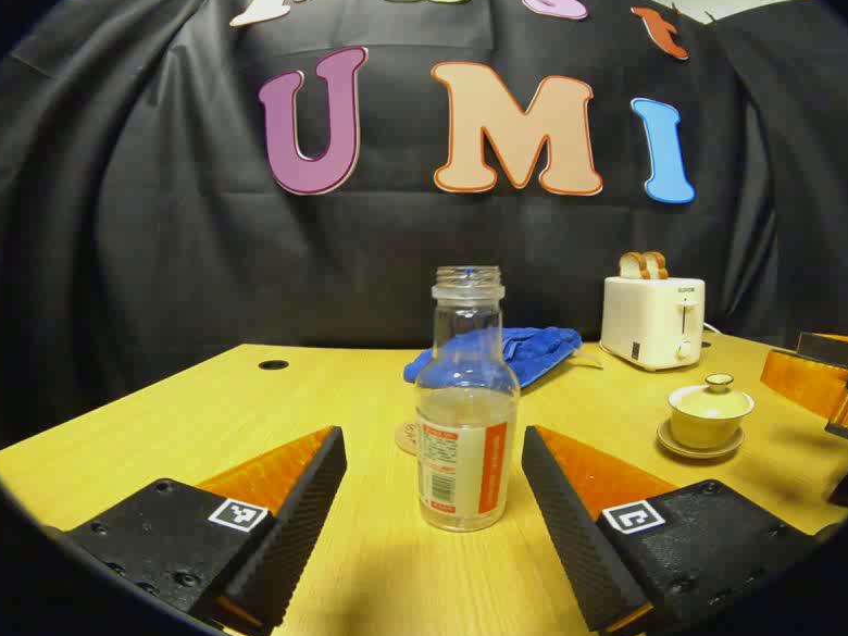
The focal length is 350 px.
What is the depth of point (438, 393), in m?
0.169
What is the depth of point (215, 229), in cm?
58.6
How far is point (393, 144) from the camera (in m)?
0.583
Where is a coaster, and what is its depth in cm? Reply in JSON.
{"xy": [672, 445], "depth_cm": 21.7}
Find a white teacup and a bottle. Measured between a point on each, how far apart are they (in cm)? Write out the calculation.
White teacup: at (711, 409), depth ≈ 20.2 cm
Bottle: at (464, 382), depth ≈ 16.7 cm
Difference across the image ≈ 22.1 cm
Depth difference = 20.2 - 16.7 = 3.5 cm
Straight-line distance = √(difference across the image² + depth difference²) = √(22.1² + 3.5²) = 22.4 cm
